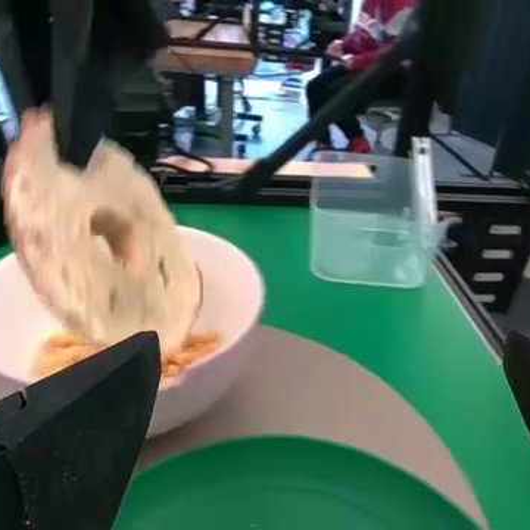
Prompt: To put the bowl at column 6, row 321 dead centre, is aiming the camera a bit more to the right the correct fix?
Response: No.

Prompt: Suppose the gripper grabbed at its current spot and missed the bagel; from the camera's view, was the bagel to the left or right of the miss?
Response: Left.

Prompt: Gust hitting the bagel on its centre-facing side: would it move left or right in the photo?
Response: Left.

